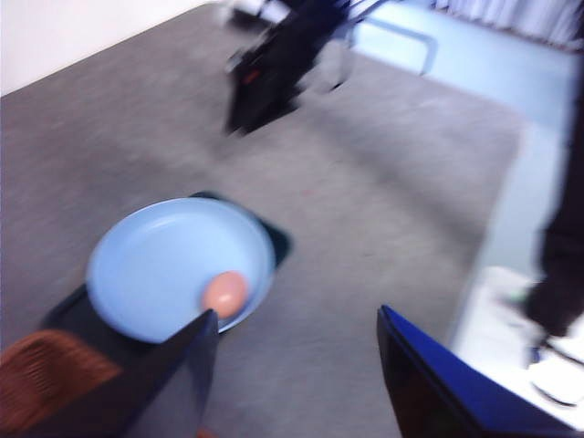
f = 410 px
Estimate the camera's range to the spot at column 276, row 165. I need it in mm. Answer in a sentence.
The range from the camera to the spot at column 276, row 165 is 670 mm.
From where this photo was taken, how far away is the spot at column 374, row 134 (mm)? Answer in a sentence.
Seen from the camera, the spot at column 374, row 134 lies at a depth of 758 mm.
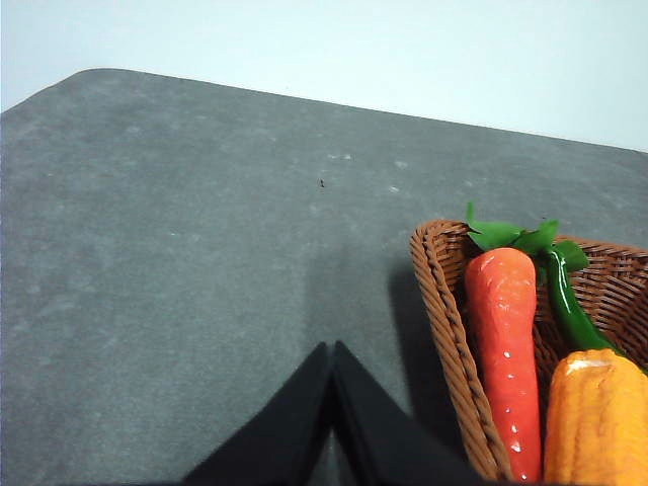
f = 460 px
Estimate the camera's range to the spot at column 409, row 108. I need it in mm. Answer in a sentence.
The range from the camera to the spot at column 409, row 108 is 724 mm.
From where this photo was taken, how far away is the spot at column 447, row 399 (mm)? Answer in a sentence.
Seen from the camera, the spot at column 447, row 399 lies at a depth of 269 mm.
